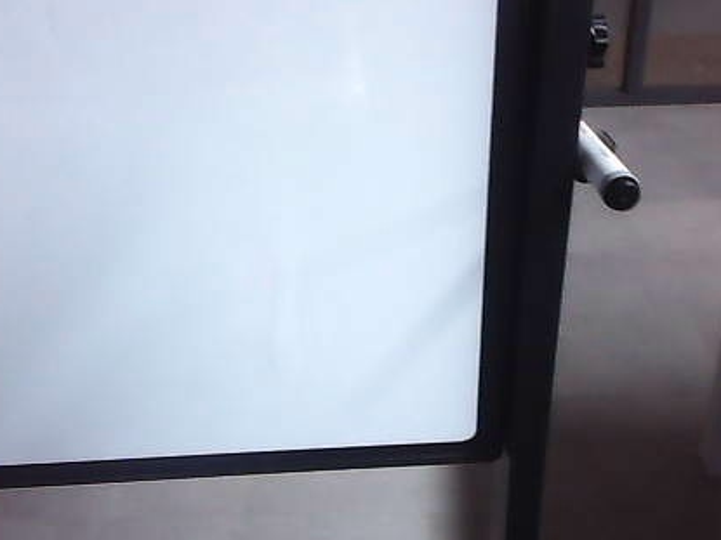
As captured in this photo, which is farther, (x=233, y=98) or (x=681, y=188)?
(x=681, y=188)

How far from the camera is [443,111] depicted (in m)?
0.359

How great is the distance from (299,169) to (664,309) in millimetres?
1597

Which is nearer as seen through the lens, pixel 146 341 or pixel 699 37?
pixel 146 341

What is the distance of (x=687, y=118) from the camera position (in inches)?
116.45

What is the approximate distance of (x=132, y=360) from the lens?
413 mm

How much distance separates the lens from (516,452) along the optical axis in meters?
0.435

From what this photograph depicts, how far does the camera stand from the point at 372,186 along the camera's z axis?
0.375m

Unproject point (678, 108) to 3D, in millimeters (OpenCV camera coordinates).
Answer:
(1230, -624, 3074)

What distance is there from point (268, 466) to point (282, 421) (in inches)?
1.31

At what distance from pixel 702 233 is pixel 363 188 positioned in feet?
6.424

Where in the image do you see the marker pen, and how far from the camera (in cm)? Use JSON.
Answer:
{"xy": [605, 164], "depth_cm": 36.0}

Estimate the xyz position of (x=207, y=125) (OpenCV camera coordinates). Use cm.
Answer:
(-6.8, -6.4, 35.7)

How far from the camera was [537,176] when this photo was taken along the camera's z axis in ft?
1.180

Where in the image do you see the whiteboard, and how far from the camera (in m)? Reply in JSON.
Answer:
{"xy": [155, 198], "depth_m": 0.372}

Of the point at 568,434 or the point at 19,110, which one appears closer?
the point at 19,110

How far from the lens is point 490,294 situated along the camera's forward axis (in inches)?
15.81

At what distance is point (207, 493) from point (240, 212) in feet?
3.753

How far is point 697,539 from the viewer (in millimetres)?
1217
